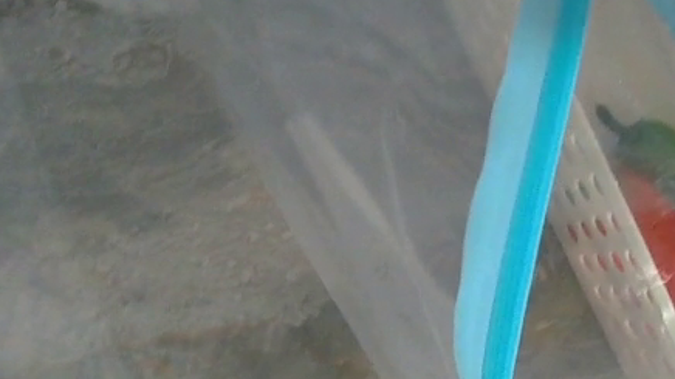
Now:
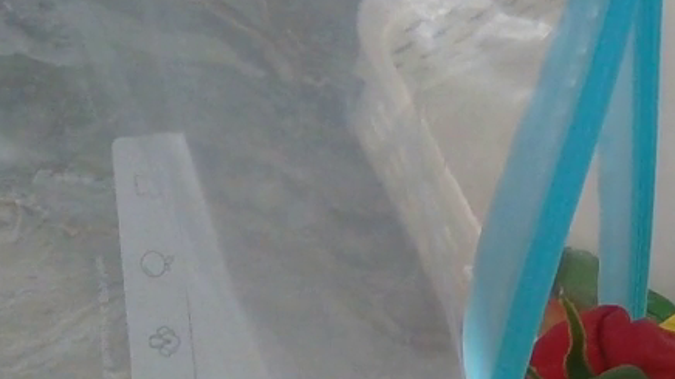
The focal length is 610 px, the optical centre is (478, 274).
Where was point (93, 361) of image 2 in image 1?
[219, 186]
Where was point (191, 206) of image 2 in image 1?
[304, 59]
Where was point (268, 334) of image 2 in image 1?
[366, 178]
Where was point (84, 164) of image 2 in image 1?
[217, 16]
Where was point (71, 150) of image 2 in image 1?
[208, 4]
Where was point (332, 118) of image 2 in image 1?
out of view
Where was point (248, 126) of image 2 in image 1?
out of view
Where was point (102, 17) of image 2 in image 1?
out of view
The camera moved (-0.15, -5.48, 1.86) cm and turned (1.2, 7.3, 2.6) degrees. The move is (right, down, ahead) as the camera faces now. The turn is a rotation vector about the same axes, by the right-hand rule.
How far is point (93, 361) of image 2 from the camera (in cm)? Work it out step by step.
In image 1: (219, 186)
Lens distortion: small
With the camera's turn undone = (219, 186) rotated by (-1.2, -7.3, -2.6) degrees = (119, 208)
Shift in y = 208 − 361 = -153 px
Pixels from centre = 208 − 274 = -66 px
Depth = (focal length × move down − pixels from centre × move ahead) ÷ shift = (610 × (-5.48) − (-66) × 1.86) ÷ (-153) = (-3342.8 − (-122.76)) ÷ (-153) = -3220.04 ÷ (-153) = 21.0 cm
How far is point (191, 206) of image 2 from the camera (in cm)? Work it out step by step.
In image 1: (304, 59)
Lens distortion: small
With the camera's turn undone = (304, 59) rotated by (-1.2, -7.3, -2.6) degrees = (208, 74)
Shift in y = 74 − 206 = -132 px
Pixels from centre = 74 − 274 = -200 px
Depth = (focal length × move down − pixels from centre × move ahead) ÷ shift = (610 × (-5.48) − (-200) × 1.86) ÷ (-132) = (-3342.8 − (-372)) ÷ (-132) = -2970.8 ÷ (-132) = 22.5 cm
